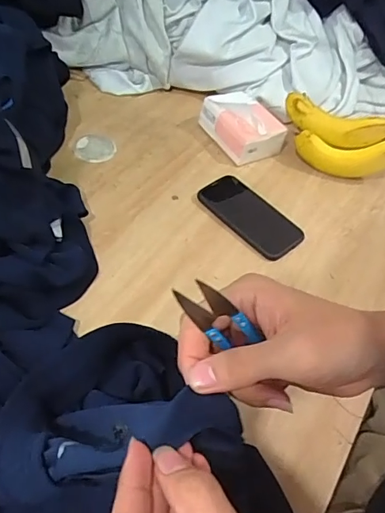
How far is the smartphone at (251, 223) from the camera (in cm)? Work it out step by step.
Edge pixels: (211, 182), (291, 250)
Physical span across the line of sight ~ 14.9 cm
Span in pixels = sqrt((291 - 211)**2 + (250 - 182)**2) = 105 px
Focal length ~ 450 px
Distance = focal length * physical span / span in pixels = 450 * 14.9 / 105 = 63.9 cm
